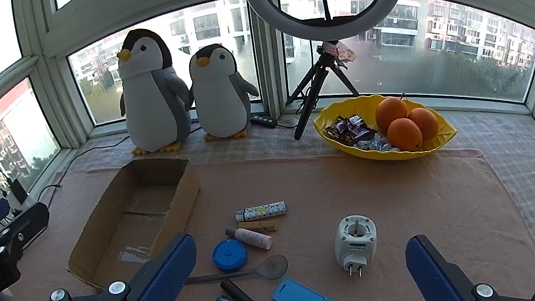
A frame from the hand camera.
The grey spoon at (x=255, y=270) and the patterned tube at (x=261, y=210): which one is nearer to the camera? The grey spoon.
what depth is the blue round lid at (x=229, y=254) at 12.6 inches.
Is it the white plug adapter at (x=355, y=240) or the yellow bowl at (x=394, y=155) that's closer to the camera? The white plug adapter.
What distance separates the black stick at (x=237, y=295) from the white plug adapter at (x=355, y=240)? 6.4 inches.
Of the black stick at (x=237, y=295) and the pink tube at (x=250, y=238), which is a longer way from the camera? The pink tube.
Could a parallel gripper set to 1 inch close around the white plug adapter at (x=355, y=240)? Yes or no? No.
